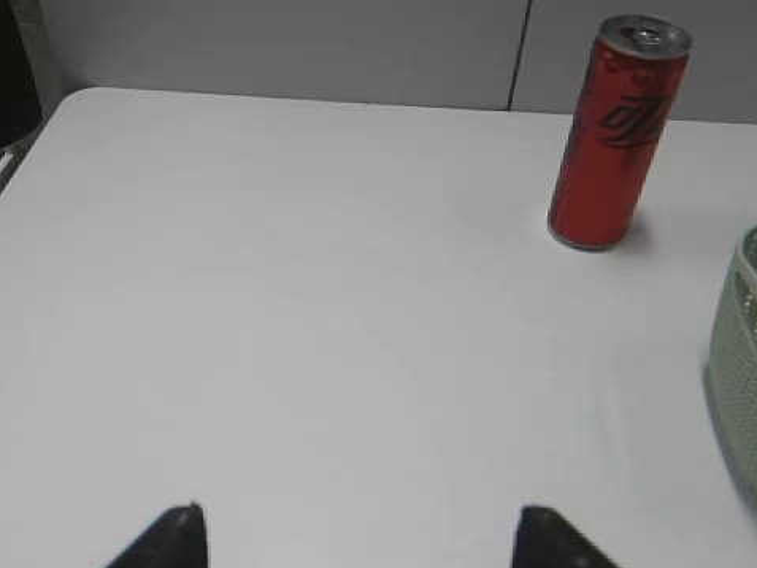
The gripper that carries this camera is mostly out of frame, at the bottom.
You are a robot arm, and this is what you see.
How far is it, along the gripper's heading, from the fingertips to the basket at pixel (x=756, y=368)? I need it in m. Roughly is fine. 0.24 m
Need to align with the red drink can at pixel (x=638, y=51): what's my horizontal and vertical correction? I need it in m. Roughly is fine. right: 0.16 m, then up: 0.07 m
What's the range from the camera to the red drink can? I need it in m. Roughly is fine. 0.45 m
Compared with the jaws, is the basket on the left or the right? right
